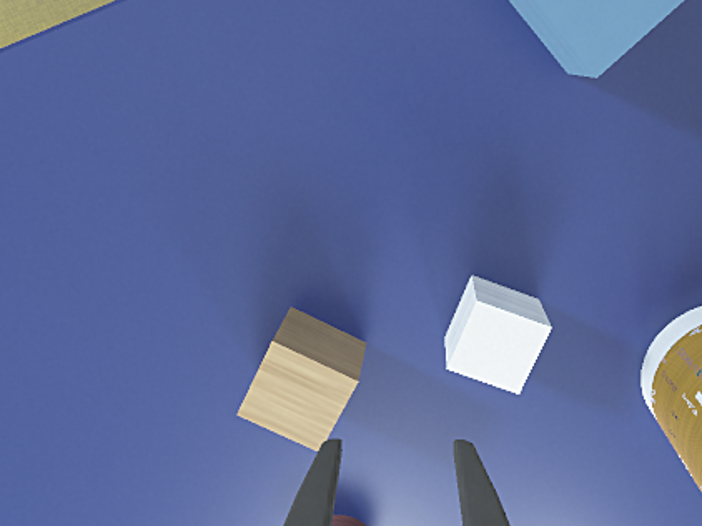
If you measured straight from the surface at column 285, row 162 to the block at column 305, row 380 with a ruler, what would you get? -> I'd say 3.6 inches.
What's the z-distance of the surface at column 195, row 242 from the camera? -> Around 11.6 inches.
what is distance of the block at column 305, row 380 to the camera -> Somewhere near 10.5 inches.
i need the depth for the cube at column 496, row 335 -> Roughly 10.2 inches from the viewpoint.
